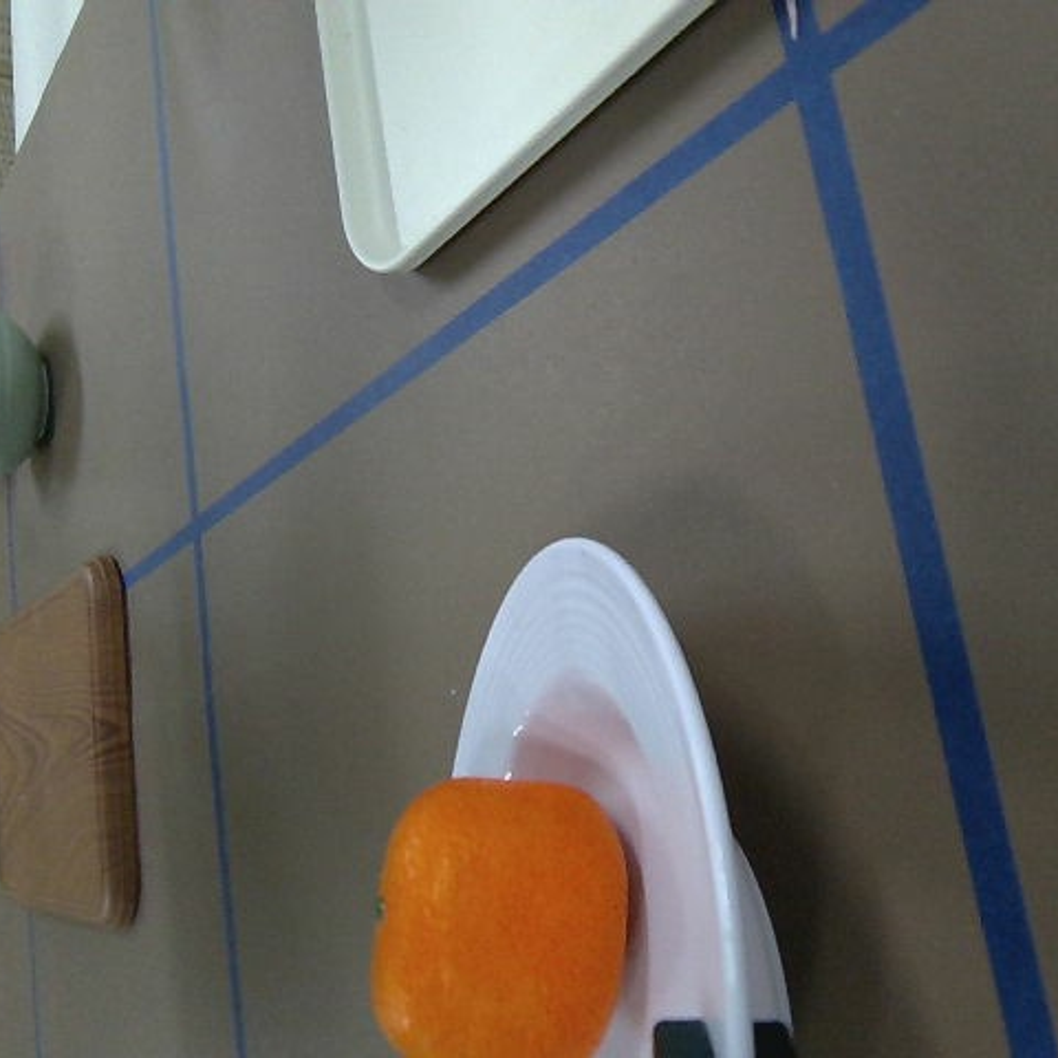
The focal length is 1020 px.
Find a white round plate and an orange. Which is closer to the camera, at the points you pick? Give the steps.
White round plate: at (583, 699), depth ~ 23.2 cm
Orange: at (505, 891), depth ~ 19.7 cm
Depths: 19.7 < 23.2
Closer: orange
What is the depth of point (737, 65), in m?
0.248
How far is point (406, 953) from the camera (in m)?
0.195
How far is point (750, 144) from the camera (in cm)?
24.5
